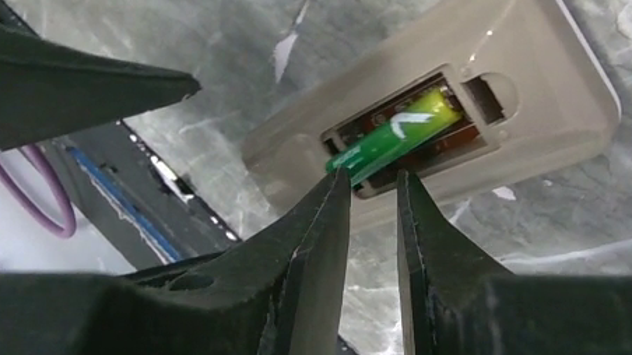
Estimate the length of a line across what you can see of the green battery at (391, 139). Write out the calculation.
Physical span ≈ 1.0 cm
Edge pixels: (381, 124), (402, 155)
Span in the image = √((402 − 381)² + (155 − 124)²) = 37 px
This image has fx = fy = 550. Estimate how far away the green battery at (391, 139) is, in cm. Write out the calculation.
Distance from the camera = focal length × physical span ÷ span in the image = 550 × 1.0 ÷ 37 = 14.9 cm
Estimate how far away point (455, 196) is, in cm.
15.2
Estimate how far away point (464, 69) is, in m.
0.129
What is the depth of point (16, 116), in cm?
18.4
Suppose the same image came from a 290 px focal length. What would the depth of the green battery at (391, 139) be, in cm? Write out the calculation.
Distance from the camera = focal length × physical span ÷ span in the image = 290 × 1.0 ÷ 37 = 7.8 cm
